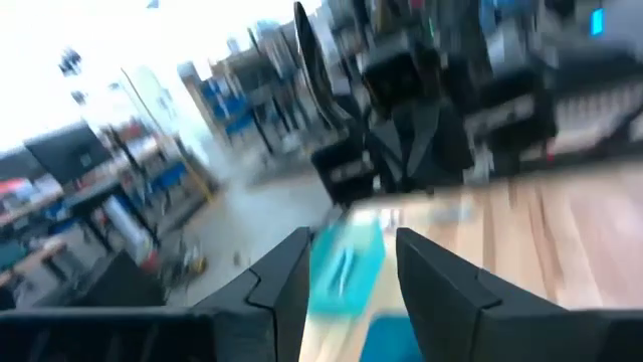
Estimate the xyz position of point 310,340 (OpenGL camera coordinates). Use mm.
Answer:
(-21, -247, -512)

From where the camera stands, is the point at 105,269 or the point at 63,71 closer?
the point at 105,269

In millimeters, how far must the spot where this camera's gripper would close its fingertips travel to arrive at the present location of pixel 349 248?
570

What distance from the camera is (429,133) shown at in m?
0.235

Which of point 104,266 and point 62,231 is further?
point 62,231

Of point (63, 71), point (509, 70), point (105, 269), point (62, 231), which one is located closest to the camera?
point (509, 70)

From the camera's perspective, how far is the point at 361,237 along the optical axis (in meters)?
0.648

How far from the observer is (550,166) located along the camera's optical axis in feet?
2.028

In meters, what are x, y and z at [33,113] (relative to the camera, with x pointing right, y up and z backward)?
(-3.354, 0.817, -3.714)

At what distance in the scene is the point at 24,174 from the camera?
3107mm

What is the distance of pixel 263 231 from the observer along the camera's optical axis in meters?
3.016

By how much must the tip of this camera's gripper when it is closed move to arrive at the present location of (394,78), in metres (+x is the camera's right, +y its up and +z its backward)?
(0.047, 0.105, -0.157)

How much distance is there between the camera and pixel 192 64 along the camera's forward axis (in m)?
4.533

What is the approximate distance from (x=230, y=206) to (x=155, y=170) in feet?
3.728

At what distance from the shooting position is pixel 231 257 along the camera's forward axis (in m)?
2.813

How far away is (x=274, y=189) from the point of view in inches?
153.63

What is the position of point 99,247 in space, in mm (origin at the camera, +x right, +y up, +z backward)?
(-2141, -609, -3075)

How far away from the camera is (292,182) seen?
12.638ft

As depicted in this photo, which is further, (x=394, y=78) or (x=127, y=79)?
(x=127, y=79)

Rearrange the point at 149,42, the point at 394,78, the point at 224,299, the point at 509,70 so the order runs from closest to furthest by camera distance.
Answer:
the point at 224,299, the point at 509,70, the point at 394,78, the point at 149,42

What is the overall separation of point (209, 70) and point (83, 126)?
81.73 inches

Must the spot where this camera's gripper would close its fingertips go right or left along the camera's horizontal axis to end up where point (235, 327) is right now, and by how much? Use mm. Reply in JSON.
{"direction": "left", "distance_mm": 21}

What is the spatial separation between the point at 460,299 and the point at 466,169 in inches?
7.99

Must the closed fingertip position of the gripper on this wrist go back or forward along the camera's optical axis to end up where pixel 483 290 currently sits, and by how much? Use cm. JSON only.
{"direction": "back", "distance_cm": 4.5}

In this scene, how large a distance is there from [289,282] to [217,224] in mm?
3812

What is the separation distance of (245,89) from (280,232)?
2625mm

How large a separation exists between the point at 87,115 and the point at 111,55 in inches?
32.69
